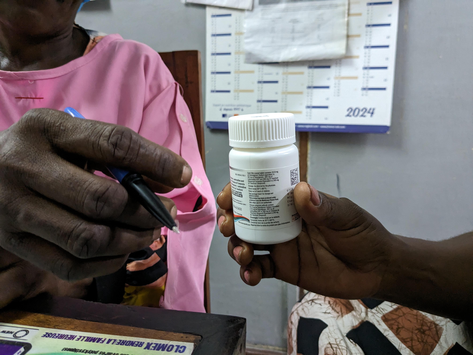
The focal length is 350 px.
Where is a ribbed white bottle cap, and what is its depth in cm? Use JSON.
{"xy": [262, 130], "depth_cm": 24.9}
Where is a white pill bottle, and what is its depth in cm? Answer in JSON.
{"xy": [264, 177], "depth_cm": 24.7}
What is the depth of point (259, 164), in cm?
24.6
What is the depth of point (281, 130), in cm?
25.3
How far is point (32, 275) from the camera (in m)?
0.29
